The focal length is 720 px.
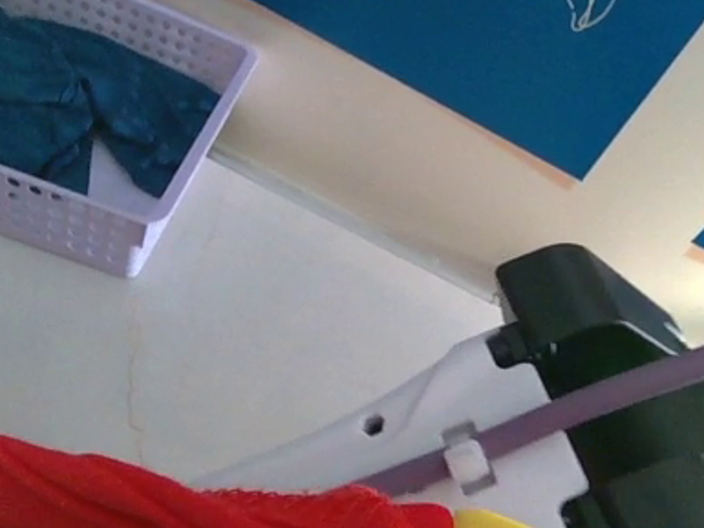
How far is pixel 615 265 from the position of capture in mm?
707

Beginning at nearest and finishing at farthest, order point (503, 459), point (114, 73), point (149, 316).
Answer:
point (503, 459), point (149, 316), point (114, 73)

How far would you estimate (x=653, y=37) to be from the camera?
1.817 feet

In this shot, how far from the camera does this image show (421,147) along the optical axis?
69.6 cm

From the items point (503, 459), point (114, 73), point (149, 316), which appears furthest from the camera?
point (114, 73)

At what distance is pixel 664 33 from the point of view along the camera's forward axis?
0.549m

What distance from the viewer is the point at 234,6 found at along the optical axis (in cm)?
67.0

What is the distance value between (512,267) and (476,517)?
111 mm

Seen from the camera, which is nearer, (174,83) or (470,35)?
(470,35)

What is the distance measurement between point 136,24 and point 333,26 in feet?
0.616

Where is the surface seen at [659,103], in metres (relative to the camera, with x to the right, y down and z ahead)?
(0.260, -0.137, 0.586)

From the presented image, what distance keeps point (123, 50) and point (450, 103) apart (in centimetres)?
31.0

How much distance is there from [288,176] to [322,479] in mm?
615

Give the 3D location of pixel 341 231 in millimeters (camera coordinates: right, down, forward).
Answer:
(-9, -31, 694)

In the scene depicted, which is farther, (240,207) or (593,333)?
(240,207)

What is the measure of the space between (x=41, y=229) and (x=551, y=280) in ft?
1.527

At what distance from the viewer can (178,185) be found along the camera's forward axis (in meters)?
0.560

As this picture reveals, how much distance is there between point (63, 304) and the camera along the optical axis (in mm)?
554

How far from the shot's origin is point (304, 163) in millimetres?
756

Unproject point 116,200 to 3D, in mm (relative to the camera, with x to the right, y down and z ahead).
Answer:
(-194, -53, 627)

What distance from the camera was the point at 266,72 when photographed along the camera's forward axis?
70.3 centimetres

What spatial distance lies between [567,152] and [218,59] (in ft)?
1.111

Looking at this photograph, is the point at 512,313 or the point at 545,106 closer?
the point at 512,313
